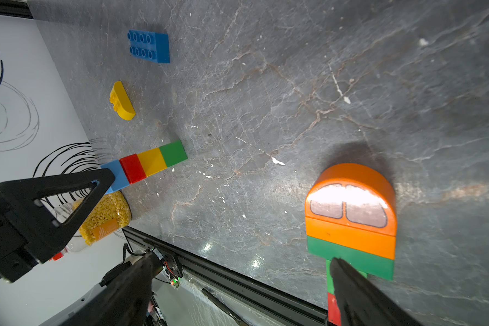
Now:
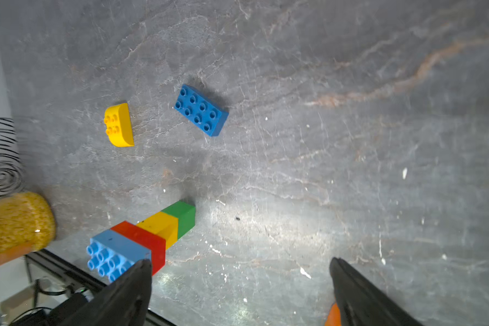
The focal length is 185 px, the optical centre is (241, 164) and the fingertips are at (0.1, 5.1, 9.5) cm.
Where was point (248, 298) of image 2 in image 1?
[245, 212]
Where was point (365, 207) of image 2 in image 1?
[302, 42]
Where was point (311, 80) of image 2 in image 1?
out of view
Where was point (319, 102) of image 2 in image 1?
out of view
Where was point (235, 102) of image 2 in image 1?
[168, 19]
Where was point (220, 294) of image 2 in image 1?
[226, 218]
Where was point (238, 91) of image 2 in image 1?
[165, 6]
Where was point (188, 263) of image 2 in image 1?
[197, 199]
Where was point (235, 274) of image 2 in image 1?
[228, 193]
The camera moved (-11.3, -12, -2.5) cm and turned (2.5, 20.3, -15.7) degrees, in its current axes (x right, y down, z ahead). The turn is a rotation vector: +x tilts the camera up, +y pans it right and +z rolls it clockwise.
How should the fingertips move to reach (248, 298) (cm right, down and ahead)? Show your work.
Match in image 1: (245, 212)
Lens distortion: small
With the camera's turn undone = (245, 212) rotated by (-2.5, -20.3, 15.7) degrees = (162, 214)
Shift in x = 162 − 248 = -86 px
Pixels from centre = 162 − 241 = -79 px
Depth = (focal length × move right − pixels from centre × move ahead) ÷ shift = (185 × (-11.3) − (-79) × (-2.5)) ÷ (-86) = (-2090.5 − 197.5) ÷ (-86) = -2288 ÷ (-86) = 26.6 cm
Right of the camera ≈ 1.0 cm
Down from the camera ≈ 18.0 cm
Offset = (right, down, depth) − fingertips = (1.0, 18.0, 26.6) − (0.1, 5.1, 9.5) = (0.9, 12.9, 17.1) cm
Between the fingers? no
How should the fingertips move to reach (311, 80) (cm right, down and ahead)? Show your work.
Match in image 1: out of view, so can't triangulate
Depth by eye ≈ 19.1 cm
Right of the camera ≈ 7.3 cm
Down from the camera ≈ -8.1 cm
Offset = (right, down, depth) − fingertips = (7.3, -8.1, 19.1) − (0.1, 5.1, 9.5) = (7.2, -13.2, 9.6) cm
Between the fingers? no
